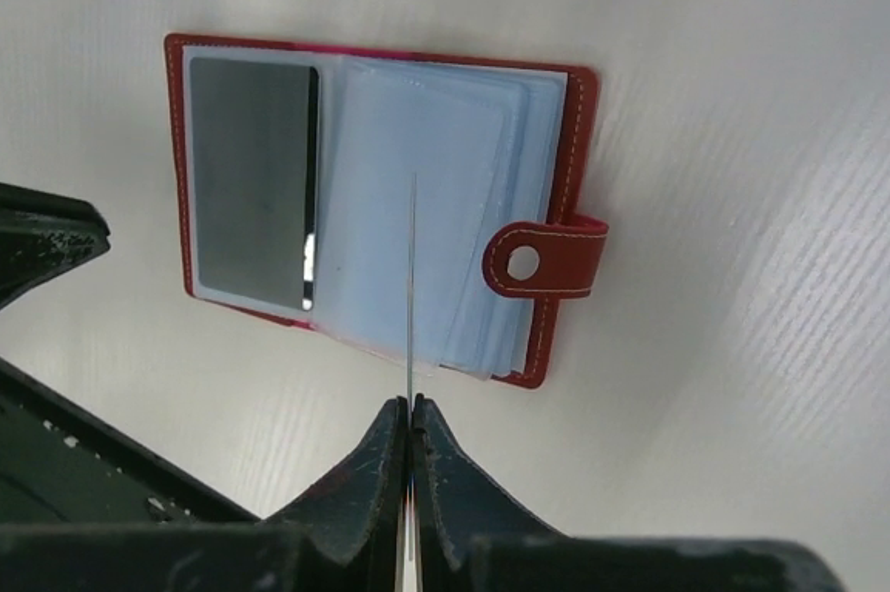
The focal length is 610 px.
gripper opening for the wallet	10 centimeters
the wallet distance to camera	20 centimeters
